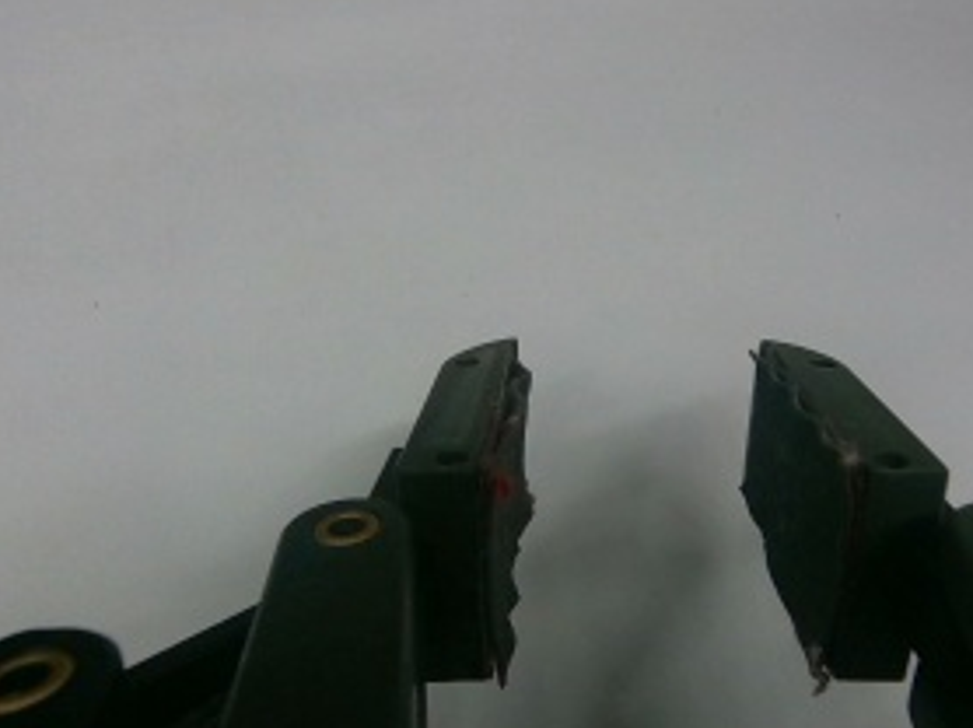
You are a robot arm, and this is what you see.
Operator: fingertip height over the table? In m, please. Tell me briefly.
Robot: The drop is 0.020 metres.
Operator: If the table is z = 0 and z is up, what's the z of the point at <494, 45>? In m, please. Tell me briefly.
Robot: It's 0.000 metres up.
